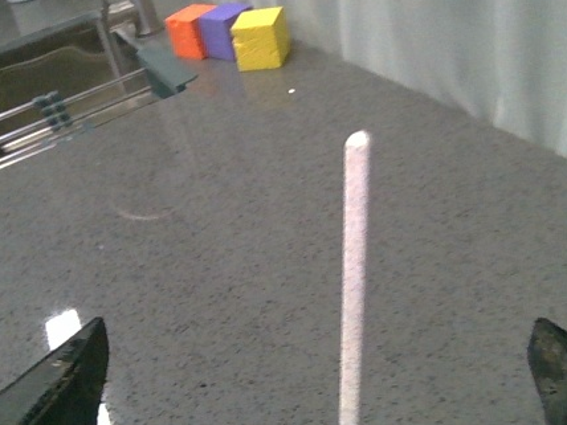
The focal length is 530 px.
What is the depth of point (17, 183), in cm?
63.0
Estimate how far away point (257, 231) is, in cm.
45.9
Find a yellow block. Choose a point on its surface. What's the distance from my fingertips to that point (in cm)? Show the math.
Where the fingertips would meet: at (306, 332), depth ≈ 10.0 cm
Yellow block: at (260, 29), depth ≈ 69.4 cm
Forward = object depth − fingertip depth = 69.4 − 10.0 = 59.4 cm
Right of the fingertips ≈ -1.5 cm
Down from the fingertips ≈ -26.6 cm
Total distance = √(forward² + right² + down²) = √(59.4² + (-1.5)² + (-26.6)²) = 65.1 cm
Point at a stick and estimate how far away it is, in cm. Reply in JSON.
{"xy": [358, 144], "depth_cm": 13.6}
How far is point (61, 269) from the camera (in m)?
0.474
